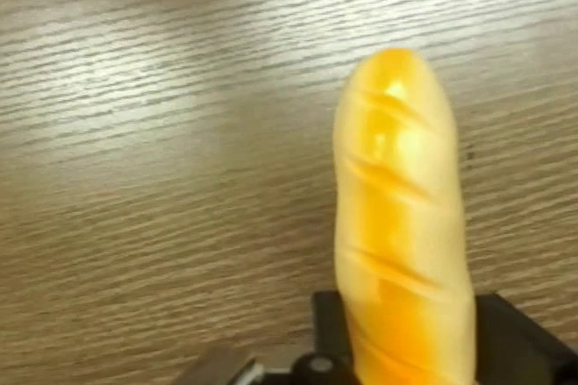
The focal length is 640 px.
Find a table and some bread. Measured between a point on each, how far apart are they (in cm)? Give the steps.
Table: pixel (93, 230), depth ≈ 24.5 cm
Bread: pixel (399, 203), depth ≈ 15.9 cm
Gap in the image plane ≈ 10.4 cm
Depth gap = 24.5 - 15.9 = 8.6 cm
Distance = √(gap in the image plane² + depth gap²) = √(10.4² + 8.6²) = 13.5 cm
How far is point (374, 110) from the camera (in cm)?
16.1
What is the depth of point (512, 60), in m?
0.234
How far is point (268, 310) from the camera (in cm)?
24.4
